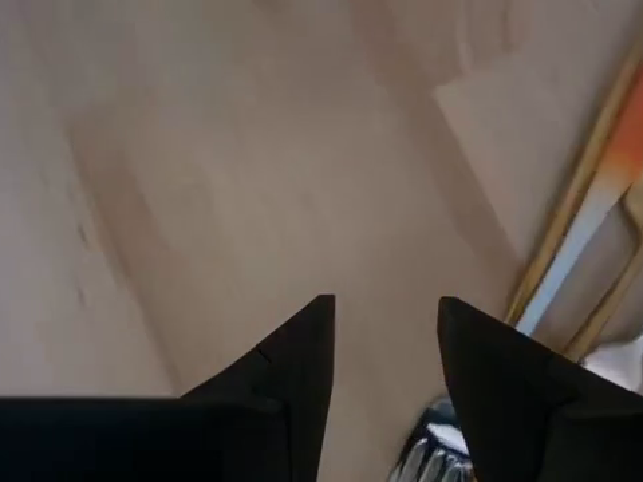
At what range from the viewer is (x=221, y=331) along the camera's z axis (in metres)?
0.169

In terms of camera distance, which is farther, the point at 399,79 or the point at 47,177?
the point at 47,177

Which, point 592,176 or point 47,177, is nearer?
point 592,176

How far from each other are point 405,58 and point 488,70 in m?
0.032

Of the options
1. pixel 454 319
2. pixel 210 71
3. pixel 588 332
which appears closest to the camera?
pixel 454 319

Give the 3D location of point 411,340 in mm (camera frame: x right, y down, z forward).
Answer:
(33, 36, 156)

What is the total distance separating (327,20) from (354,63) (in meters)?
0.021

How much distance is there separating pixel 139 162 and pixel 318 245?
80 millimetres

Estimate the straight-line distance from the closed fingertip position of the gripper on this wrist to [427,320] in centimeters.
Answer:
5.2

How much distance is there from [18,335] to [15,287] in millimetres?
20

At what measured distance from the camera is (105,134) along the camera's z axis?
0.183 m

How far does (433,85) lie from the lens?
162 millimetres

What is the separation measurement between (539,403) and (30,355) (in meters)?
0.193

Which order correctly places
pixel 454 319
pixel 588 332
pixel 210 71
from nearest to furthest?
pixel 454 319
pixel 588 332
pixel 210 71

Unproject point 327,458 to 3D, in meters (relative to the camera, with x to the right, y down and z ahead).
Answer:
(0.002, 0.080, 0.158)

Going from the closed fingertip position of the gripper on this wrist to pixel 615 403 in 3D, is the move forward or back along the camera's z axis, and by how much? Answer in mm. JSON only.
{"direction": "back", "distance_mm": 54}

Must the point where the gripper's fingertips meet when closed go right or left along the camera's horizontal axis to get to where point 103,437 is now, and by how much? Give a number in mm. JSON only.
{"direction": "left", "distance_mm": 36}

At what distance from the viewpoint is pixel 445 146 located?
159 mm

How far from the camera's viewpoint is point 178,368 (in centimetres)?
17.0

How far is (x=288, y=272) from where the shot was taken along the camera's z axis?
0.166m

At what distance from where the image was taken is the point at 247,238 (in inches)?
6.68

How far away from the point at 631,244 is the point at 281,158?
132mm

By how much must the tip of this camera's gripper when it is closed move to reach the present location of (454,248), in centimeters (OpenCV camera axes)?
(3.0, -1.7, 4.8)

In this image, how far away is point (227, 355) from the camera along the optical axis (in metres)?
0.167

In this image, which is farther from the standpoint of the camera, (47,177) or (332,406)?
(47,177)

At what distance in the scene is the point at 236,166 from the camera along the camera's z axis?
0.173 m

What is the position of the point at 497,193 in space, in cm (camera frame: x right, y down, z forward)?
(6.5, -1.7, 15.5)
